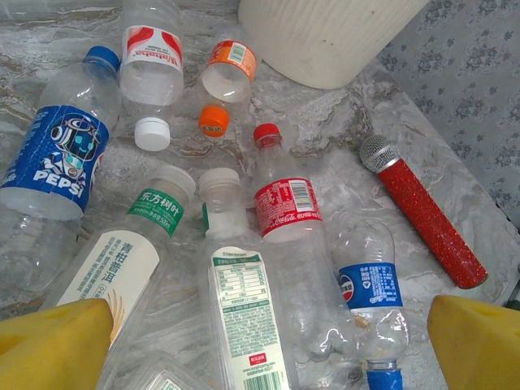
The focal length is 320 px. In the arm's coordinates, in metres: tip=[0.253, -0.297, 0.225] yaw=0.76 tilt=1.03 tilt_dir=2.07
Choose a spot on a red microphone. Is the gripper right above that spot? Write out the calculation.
Red microphone: at (426, 214)
Where the gripper would land: (167, 356)
Offset right in the picture ≈ 0.296 m
Offset up in the picture ≈ 0.170 m
Picture right, in the arm's axes = (cos(yaw), sin(yaw)) = (cos(0.76), sin(0.76)) = (0.725, 0.689)
Picture up, in the arm's axes = (-sin(yaw), cos(yaw)) = (-0.689, 0.725)
Move = offset right × picture right + offset up × picture up = 0.296 × (0.725, 0.689) + 0.170 × (-0.689, 0.725) = (0.097, 0.327) m
New position = tip + move = (0.253, -0.297) + (0.097, 0.327) = (0.350, 0.030) m
Distance to move = √(0.097² + 0.327²) = 0.341 m
Lined up (within 0.02 m)? 0.341 ≥ 0.02, so no
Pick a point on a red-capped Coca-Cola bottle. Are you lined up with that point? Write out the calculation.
Red-capped Coca-Cola bottle: at (284, 220)
Where the gripper would land: (167, 356)
Offset right in the picture ≈ 0.081 m
Offset up in the picture ≈ 0.112 m
Picture right, in the arm's axes = (cos(yaw), sin(yaw)) = (cos(0.76), sin(0.76)) = (0.725, 0.689)
Picture up, in the arm's axes = (-sin(yaw), cos(yaw)) = (-0.689, 0.725)
Move = offset right × picture right + offset up × picture up = 0.081 × (0.725, 0.689) + 0.112 × (-0.689, 0.725) = (-0.018, 0.137) m
New position = tip + move = (0.253, -0.297) + (-0.018, 0.137) = (0.235, -0.160) m
Distance to move = √((-0.018)² + 0.137²) = 0.138 m
Lined up (within 0.02 m)? 0.138 ≥ 0.02, so no
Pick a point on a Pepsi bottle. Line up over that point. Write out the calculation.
Pepsi bottle: at (57, 155)
Where the gripper would land: (167, 356)
Offset right in the picture ≈ -0.108 m
Offset up in the picture ≈ 0.126 m
Picture right, in the arm's axes = (cos(yaw), sin(yaw)) = (cos(0.76), sin(0.76)) = (0.725, 0.689)
Picture up, in the arm's axes = (-sin(yaw), cos(yaw)) = (-0.689, 0.725)
Move = offset right × picture right + offset up × picture up = -0.108 × (0.725, 0.689) + 0.126 × (-0.689, 0.725) = (-0.165, 0.017) m
New position = tip + move = (0.253, -0.297) + (-0.165, 0.017) = (0.088, -0.280) m
Distance to move = √((-0.165)² + 0.017²) = 0.166 m
Lined up before the move (within 0.02 m)? 0.166 ≥ 0.02, so no
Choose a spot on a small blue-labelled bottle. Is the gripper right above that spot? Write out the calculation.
Small blue-labelled bottle: at (370, 288)
Where the gripper would land: (167, 356)
Offset right in the picture ≈ 0.171 m
Offset up in the picture ≈ 0.061 m
Picture right, in the arm's axes = (cos(yaw), sin(yaw)) = (cos(0.76), sin(0.76)) = (0.725, 0.689)
Picture up, in the arm's axes = (-sin(yaw), cos(yaw)) = (-0.689, 0.725)
Move = offset right × picture right + offset up × picture up = 0.171 × (0.725, 0.689) + 0.061 × (-0.689, 0.725) = (0.082, 0.162) m
New position = tip + move = (0.253, -0.297) + (0.082, 0.162) = (0.335, -0.135) m
Distance to move = √(0.082² + 0.162²) = 0.182 m
Lined up (within 0.02 m)? 0.182 ≥ 0.02, so no
